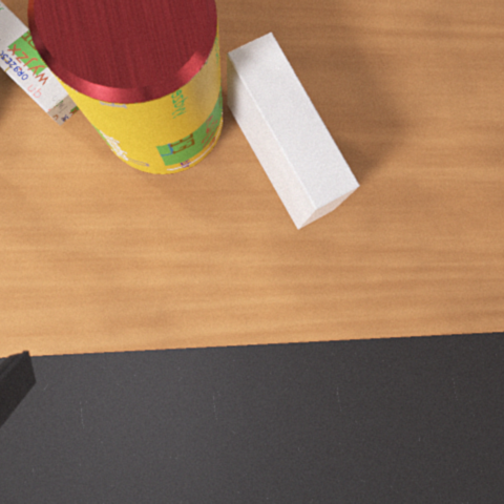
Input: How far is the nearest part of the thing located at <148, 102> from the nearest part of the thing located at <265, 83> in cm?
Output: 0.4
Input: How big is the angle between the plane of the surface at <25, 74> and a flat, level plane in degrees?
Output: 0
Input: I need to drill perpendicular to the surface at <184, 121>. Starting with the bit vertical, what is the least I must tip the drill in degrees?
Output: 90
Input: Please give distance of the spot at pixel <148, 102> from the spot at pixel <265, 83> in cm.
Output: 7.2
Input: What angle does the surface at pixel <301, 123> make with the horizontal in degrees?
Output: 0
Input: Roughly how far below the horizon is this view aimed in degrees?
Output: 83
